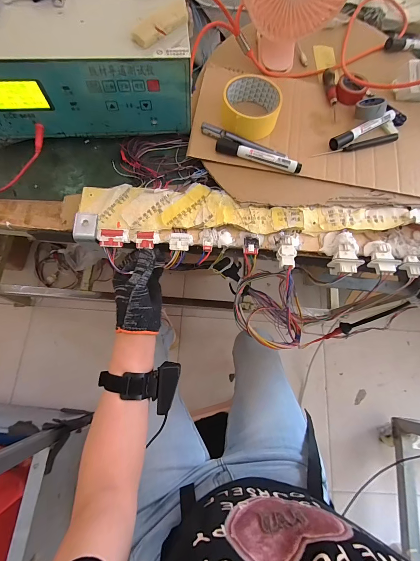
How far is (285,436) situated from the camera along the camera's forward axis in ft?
1.757

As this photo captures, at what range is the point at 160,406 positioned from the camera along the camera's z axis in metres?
0.393

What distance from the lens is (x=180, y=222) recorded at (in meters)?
0.393

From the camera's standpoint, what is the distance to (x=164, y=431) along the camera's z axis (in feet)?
1.707

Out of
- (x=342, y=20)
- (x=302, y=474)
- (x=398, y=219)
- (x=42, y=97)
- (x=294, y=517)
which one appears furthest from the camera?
(x=342, y=20)

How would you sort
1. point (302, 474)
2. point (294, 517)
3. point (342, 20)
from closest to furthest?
point (294, 517) < point (302, 474) < point (342, 20)

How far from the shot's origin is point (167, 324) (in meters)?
1.052

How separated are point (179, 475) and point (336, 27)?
874mm

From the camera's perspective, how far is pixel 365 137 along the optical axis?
1.477ft

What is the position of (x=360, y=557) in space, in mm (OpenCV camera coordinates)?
(118, 218, 215)

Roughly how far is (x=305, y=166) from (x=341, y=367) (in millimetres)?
974

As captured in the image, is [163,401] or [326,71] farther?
[326,71]

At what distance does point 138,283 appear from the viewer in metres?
0.379

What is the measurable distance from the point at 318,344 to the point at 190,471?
0.790 metres

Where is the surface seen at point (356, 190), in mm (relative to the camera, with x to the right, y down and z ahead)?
(225, -138, 419)

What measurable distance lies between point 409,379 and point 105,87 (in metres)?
1.356

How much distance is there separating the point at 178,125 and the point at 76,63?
14.9 centimetres

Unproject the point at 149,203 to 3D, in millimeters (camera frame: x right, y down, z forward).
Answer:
(-88, -112, 399)

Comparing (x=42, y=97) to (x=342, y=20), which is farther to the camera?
(x=342, y=20)

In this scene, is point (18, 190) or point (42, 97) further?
point (18, 190)

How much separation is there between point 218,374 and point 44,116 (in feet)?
3.319

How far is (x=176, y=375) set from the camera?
40.0 cm

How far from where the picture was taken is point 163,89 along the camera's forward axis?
1.208 feet
